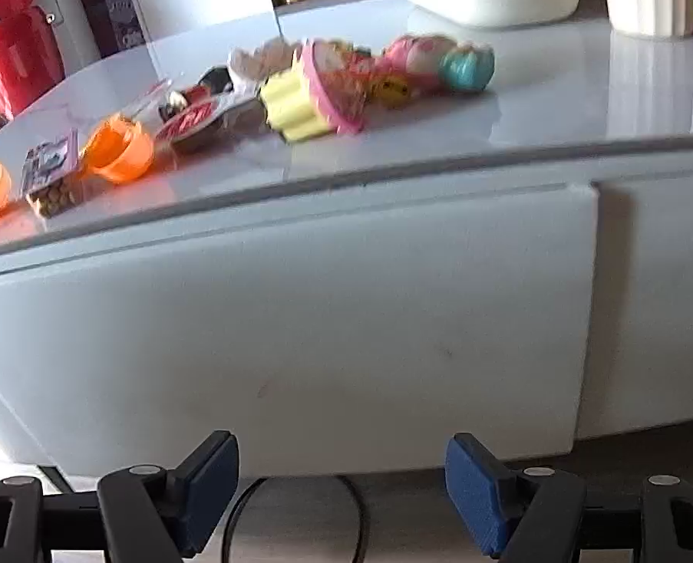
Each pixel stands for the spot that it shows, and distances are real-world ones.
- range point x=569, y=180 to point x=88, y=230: 27.1 centimetres
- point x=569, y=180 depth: 27.5 centimetres
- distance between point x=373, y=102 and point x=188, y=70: 39.6 centimetres
